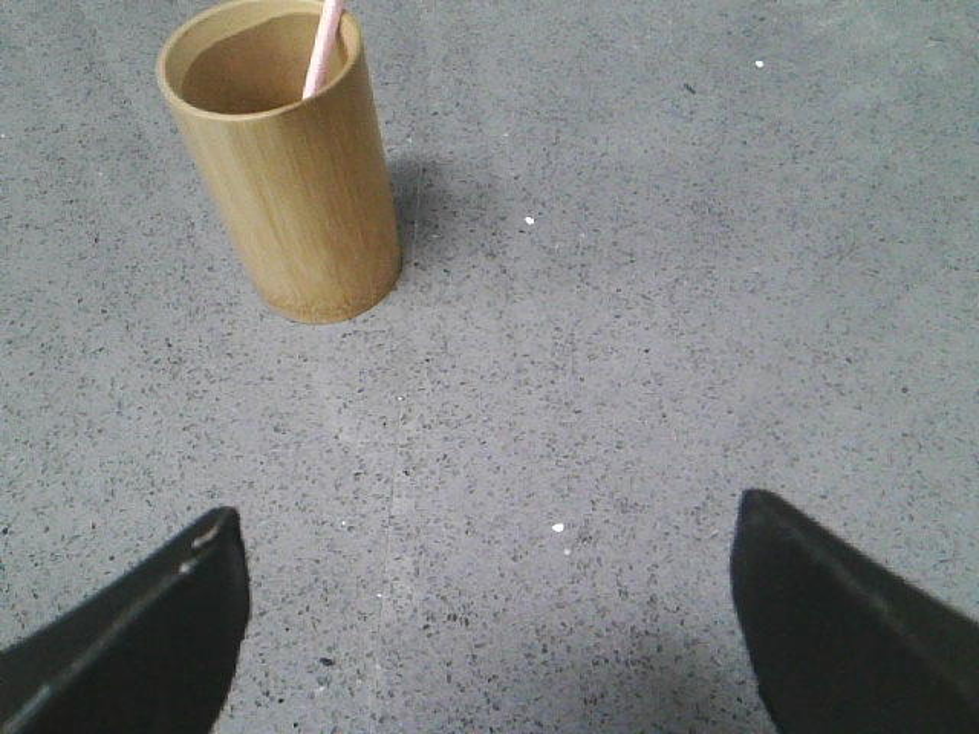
Relative to where the gripper currently aims, the bamboo cylinder seen at 294,168 lies 0.08 m to the left and 0.03 m up.
Projected onto the approach axis, the distance from the fingertips to the bamboo cylinder seen at 294,168 comes to 0.20 m.
